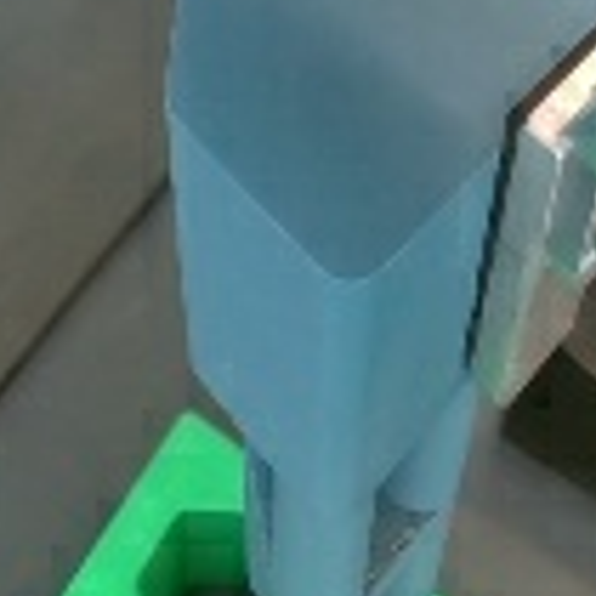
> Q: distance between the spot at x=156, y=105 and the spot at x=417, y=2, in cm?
Somewhere around 35.6 cm.
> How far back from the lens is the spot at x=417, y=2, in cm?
Around 15.0 cm.
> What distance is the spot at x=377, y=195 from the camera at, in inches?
5.2 in, roughly.
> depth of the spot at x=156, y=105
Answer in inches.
Looks like 19.3 in.
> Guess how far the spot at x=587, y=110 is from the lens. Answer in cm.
That's 12.8 cm.
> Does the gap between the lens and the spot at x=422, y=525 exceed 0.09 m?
yep
